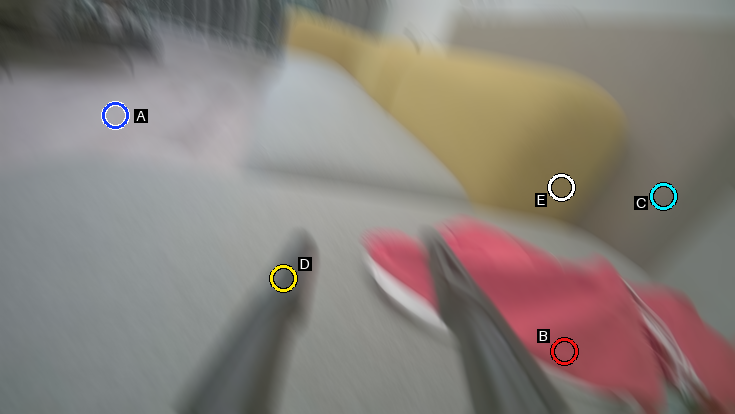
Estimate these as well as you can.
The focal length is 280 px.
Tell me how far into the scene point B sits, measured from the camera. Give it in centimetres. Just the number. 23.5
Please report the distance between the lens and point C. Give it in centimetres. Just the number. 63.3
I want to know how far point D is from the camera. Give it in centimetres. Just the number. 8.4
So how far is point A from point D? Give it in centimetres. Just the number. 165.8
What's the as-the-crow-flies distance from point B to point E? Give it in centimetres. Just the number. 63.9
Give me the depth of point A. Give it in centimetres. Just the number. 121.4
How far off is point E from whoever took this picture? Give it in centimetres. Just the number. 73.4
